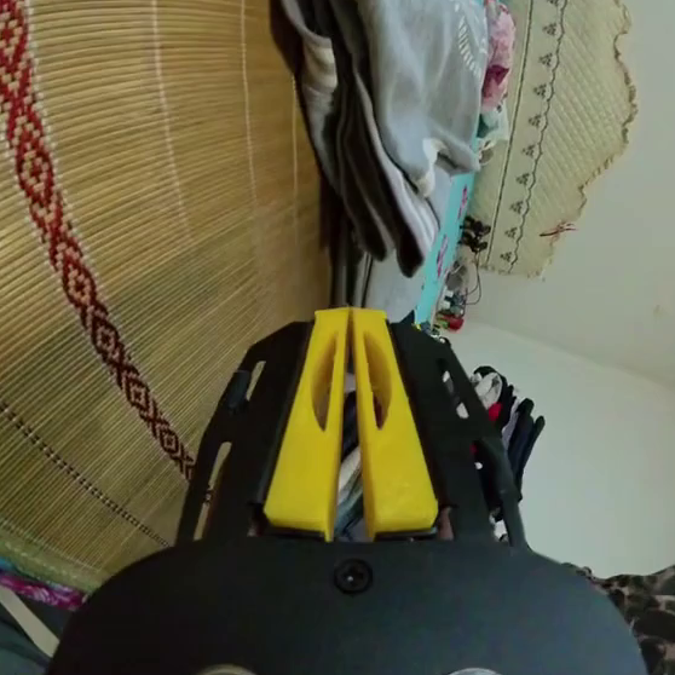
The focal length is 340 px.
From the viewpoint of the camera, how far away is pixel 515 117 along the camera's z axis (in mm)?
1087

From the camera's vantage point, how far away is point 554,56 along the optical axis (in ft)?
2.710

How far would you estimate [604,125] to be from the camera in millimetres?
922

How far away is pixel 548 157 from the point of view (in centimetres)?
114.4

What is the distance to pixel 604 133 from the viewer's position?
3.103ft

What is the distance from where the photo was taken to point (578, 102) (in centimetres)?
91.1

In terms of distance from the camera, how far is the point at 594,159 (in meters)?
1.043

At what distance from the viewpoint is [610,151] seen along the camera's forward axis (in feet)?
3.229

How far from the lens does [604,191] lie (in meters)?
1.143
